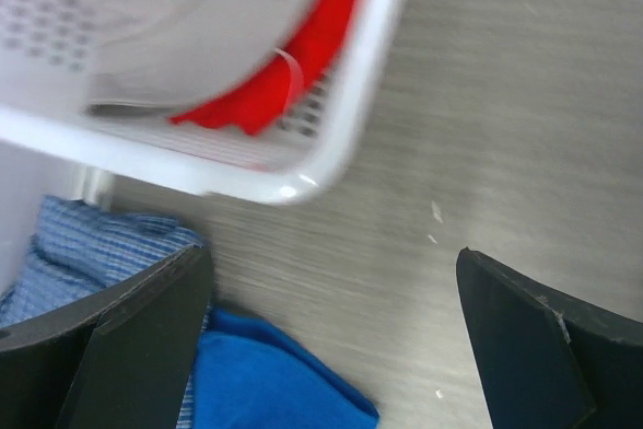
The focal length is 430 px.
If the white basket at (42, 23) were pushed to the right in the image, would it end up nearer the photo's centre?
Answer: yes
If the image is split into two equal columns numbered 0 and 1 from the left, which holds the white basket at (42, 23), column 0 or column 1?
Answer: column 0
